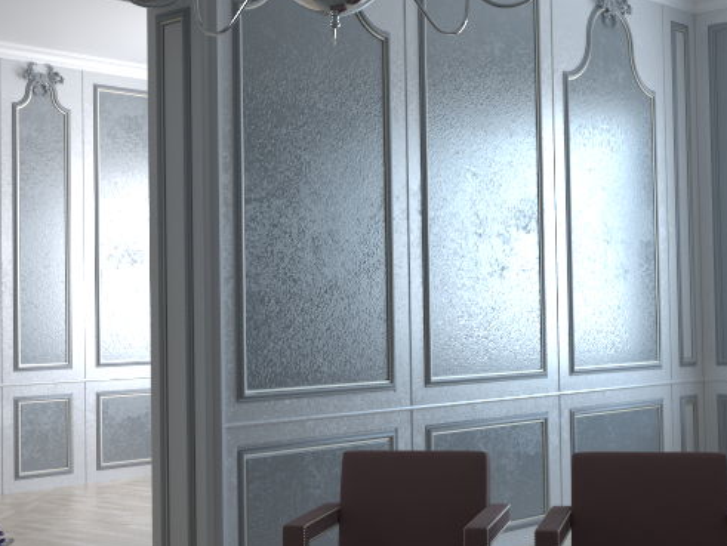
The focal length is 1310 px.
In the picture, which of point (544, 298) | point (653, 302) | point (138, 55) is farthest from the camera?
point (138, 55)

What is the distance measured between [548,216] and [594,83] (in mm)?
783

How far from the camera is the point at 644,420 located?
6.59 meters

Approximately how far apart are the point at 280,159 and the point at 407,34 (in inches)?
35.9

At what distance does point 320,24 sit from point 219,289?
1141 millimetres

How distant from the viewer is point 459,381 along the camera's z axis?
218 inches

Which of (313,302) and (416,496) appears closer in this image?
(416,496)

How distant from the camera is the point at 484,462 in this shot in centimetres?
389

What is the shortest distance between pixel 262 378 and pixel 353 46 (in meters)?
1.37

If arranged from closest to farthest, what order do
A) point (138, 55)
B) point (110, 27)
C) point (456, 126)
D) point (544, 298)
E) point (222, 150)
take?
point (222, 150), point (456, 126), point (544, 298), point (110, 27), point (138, 55)

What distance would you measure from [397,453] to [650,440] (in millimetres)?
3005

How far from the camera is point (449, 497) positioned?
3884mm

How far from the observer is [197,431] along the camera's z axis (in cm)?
463

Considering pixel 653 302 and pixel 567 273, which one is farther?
pixel 653 302

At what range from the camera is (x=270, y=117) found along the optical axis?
4838 mm

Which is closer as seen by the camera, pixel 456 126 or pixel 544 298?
pixel 456 126

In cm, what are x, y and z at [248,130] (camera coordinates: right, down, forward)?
(-41, -51, 476)

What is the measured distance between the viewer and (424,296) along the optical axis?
541 cm

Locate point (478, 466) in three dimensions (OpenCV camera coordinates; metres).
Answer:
(0.34, 0.58, 3.89)

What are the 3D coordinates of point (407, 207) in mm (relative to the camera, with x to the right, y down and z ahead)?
(183, -267, 5369)

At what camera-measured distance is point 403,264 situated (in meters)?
5.33

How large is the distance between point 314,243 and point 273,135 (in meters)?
0.44

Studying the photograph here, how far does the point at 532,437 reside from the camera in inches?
233
